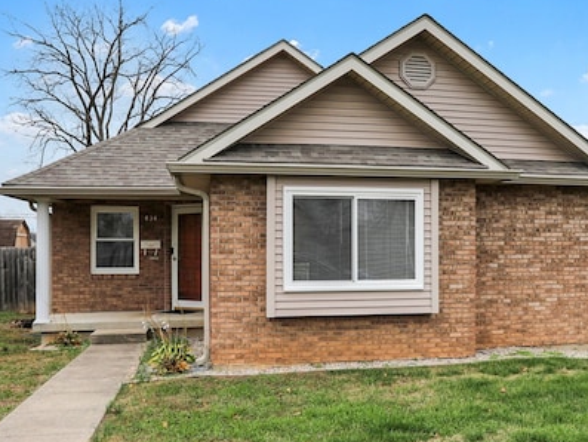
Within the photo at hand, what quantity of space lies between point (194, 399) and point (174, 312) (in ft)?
20.4

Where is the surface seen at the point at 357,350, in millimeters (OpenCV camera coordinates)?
(903, 1828, 9687)

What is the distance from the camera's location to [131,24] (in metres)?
32.4

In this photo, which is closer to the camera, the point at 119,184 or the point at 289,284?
the point at 289,284

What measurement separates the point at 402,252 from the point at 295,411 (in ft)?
10.7

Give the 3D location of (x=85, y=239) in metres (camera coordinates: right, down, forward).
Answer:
(-4.11, 0.36, 13.86)

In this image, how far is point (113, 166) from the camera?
13223 millimetres

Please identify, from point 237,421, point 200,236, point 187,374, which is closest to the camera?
point 237,421

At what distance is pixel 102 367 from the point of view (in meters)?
10.0

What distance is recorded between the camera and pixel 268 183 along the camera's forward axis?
9244 mm

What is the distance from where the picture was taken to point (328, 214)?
9.35 meters

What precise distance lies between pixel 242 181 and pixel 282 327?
2.07 m

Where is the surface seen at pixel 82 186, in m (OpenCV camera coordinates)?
(-3.73, -0.62, 12.36)

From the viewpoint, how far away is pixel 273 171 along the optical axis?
357 inches

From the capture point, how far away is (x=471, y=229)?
9.84m

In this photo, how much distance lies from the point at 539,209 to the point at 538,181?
53 cm

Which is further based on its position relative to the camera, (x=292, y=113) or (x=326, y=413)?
(x=292, y=113)

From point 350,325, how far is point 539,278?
11.0 feet

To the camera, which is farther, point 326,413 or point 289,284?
point 289,284

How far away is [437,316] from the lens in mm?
9835

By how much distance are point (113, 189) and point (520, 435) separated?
866 cm

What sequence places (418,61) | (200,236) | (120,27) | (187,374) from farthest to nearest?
(120,27), (200,236), (418,61), (187,374)

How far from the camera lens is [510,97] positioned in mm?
11005
